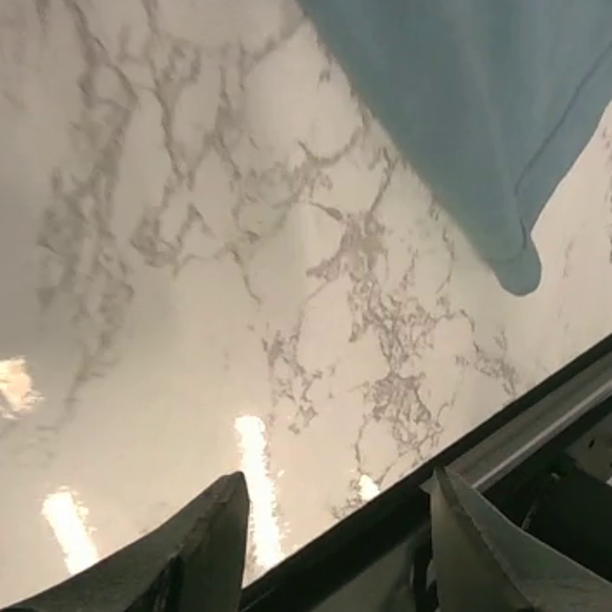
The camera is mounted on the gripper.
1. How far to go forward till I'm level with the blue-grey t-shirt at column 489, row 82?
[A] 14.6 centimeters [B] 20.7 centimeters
A
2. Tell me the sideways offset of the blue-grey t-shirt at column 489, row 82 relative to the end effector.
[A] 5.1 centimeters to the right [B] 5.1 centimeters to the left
A
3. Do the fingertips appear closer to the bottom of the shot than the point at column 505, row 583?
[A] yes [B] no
B
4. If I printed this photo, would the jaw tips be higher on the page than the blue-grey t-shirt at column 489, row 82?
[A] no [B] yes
A
